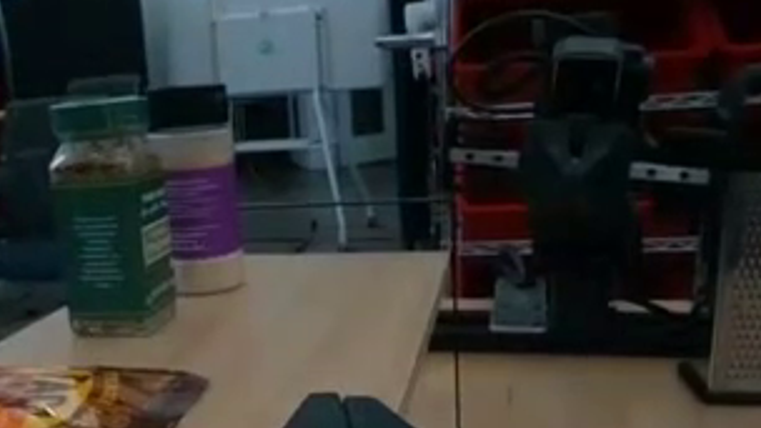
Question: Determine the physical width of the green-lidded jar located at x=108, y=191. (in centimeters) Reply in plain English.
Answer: From the image, the width of the green-lidded jar located at x=108, y=191 is estimated at 5.0 centimeters.

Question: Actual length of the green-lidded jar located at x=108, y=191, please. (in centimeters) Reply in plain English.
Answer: At its longest, the green-lidded jar located at x=108, y=191 measures roughly 10.4 centimeters.

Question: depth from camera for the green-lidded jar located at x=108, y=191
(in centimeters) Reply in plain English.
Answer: From where the picture was taken, the green-lidded jar located at x=108, y=191 is about 34.8 centimeters away.

